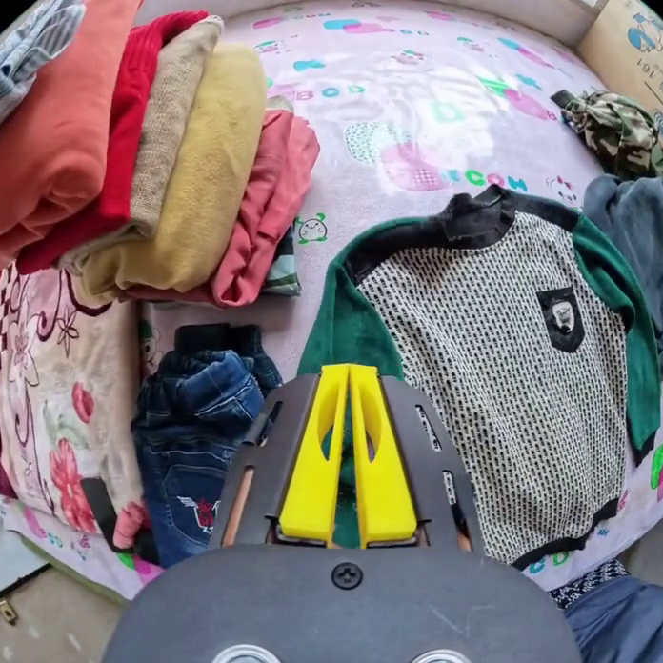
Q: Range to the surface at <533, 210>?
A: 45.2 centimetres
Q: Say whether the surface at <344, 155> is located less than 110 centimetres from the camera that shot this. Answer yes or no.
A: Yes
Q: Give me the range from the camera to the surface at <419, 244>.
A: 46.0 centimetres
